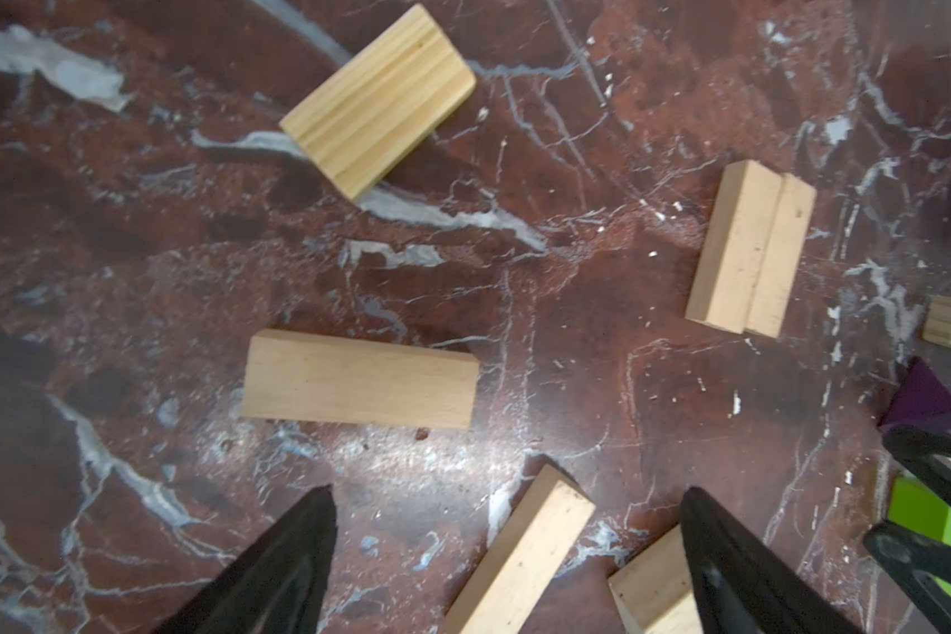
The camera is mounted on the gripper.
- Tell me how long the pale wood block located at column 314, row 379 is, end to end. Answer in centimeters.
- 7.5 cm.
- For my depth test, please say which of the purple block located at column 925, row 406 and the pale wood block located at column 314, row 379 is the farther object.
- The more distant is the purple block.
